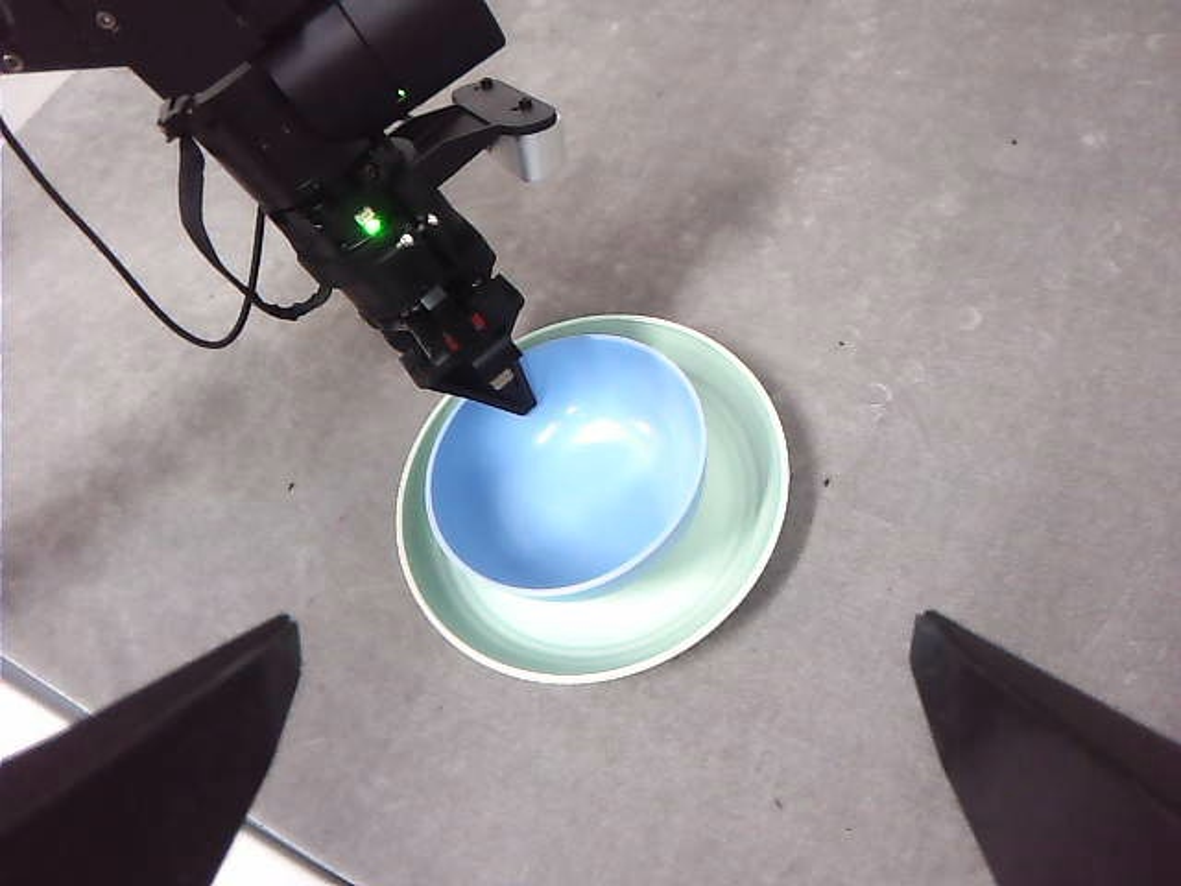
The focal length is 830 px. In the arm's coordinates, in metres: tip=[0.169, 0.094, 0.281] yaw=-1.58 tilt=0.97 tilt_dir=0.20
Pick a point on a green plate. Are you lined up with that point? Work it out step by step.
Green plate: at (609, 635)
Going straight down, the gripper lands at: (786, 855)
Offset right in the image ≈ -0.072 m
Offset up in the image ≈ 0.094 m
Image right, in the arm's axes = (cos(yaw), sin(yaw)) = (cos(-1.58), sin(-1.58)) = (-0.009, -1.000)
Image up, in the arm's axes = (-sin(yaw), cos(yaw)) = (1.000, -0.009)
Move = offset right × image right + offset up × image up = -0.072 × (-0.009, -1.000) + 0.094 × (1.000, -0.009) = (0.095, 0.071) m
New position = tip + move = (0.169, 0.094) + (0.095, 0.071) = (0.264, 0.165) m
Length of the move = √(0.095² + 0.071²) = 0.119 m
Lined up (within 0.02 m)? 0.119 ≥ 0.02, so no
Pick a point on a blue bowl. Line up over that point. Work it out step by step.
Blue bowl: at (550, 499)
Going straight down, the gripper lands at: (786, 855)
Offset right in the image ≈ -0.101 m
Offset up in the image ≈ 0.164 m
Image right, in the arm's axes = (cos(yaw), sin(yaw)) = (cos(-1.58), sin(-1.58)) = (-0.009, -1.000)
Image up, in the arm's axes = (-sin(yaw), cos(yaw)) = (1.000, -0.009)
Move = offset right × image right + offset up × image up = -0.101 × (-0.009, -1.000) + 0.164 × (1.000, -0.009) = (0.165, 0.100) m
New position = tip + move = (0.169, 0.094) + (0.165, 0.100) = (0.334, 0.194) m
Length of the move = √(0.165² + 0.100²) = 0.193 m
Lined up to begin with (within 0.02 m)? 0.193 ≥ 0.02, so no
